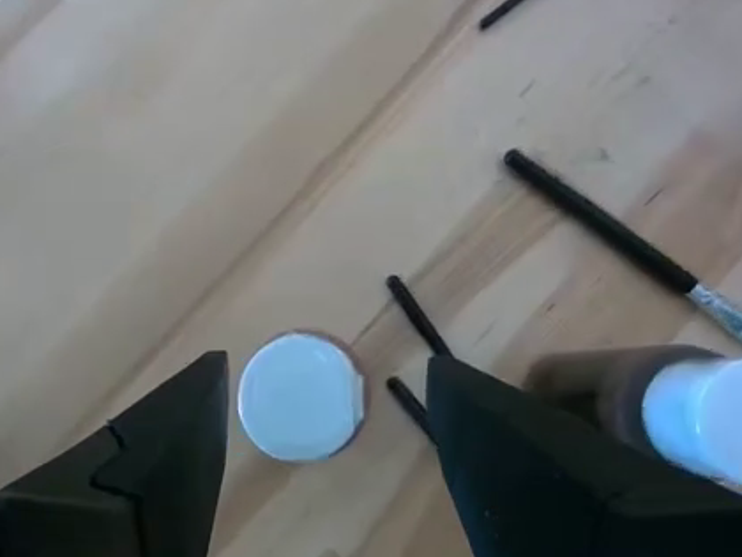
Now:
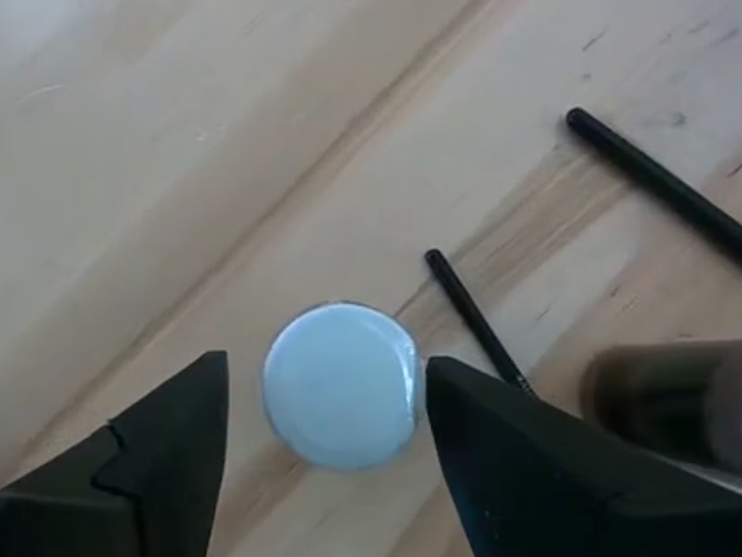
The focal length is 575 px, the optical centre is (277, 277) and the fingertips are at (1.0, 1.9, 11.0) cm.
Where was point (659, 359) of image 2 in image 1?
[580, 365]
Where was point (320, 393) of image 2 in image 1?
[283, 404]
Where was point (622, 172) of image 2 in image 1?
[554, 203]
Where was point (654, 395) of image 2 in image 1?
[576, 396]
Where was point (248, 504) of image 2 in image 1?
[240, 503]
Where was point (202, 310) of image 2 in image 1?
[195, 334]
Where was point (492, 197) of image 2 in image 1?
[443, 228]
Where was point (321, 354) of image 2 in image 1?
[283, 379]
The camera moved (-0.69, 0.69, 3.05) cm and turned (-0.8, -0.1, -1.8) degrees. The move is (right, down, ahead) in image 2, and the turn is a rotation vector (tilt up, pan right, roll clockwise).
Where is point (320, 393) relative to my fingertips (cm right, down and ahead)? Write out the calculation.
Match in image 1: (283, 404)
Lens distortion: small
With the camera's turn undone = (283, 404) rotated by (0.8, 0.1, 1.8) degrees = (280, 396)
Shift in x = 280 - 320 = -40 px
Pixels from centre = 280 - 277 = 3 px
Depth = (focal length * move right - pixels from centre * move ahead) / shift = (575 * (-0.69) - 3 * 3.05) / (-40) = (-396.75 - 9.15) / (-40) = -405.9 / (-40) = 10.1 cm
Right of the camera = (x - centre x) * depth / focal length = (320 - 277) * 10.1 / 575 = 0.8 cm
Down from the camera = (y - centre y) * depth / focal length = (393 - 277) * 10.1 / 575 = 2.0 cm
From the fingertips = (right, down, depth) - fingertips = (0.8, 2.0, 10.1) - (1.0, 1.9, 11.0) = (-0.2, 0.1, -0.9) cm
Would the fingertips close on that exact spot? yes
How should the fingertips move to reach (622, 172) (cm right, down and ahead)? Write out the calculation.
Match in image 1: (554, 203)
Lens distortion: small
With the camera's turn undone = (554, 203) rotated by (0.8, 0.1, 1.8) degrees = (558, 204)
Shift in x = 558 - 622 = -64 px
Pixels from centre = 558 - 277 = 281 px
Depth = (focal length * move right - pixels from centre * move ahead) / shift = (575 * (-0.69) - 281 * 3.05) / (-64) = (-396.75 - 857.05) / (-64) = -1253.8 / (-64) = 19.6 cm
Right of the camera ~ 12.0 cm
Down from the camera ~ -3.6 cm
From the fingertips = (right, down, depth) - fingertips = (12.0, -3.6, 19.6) - (1.0, 1.9, 11.0) = (11.0, -5.5, 8.6) cm
Would the fingertips close on that exact spot? no
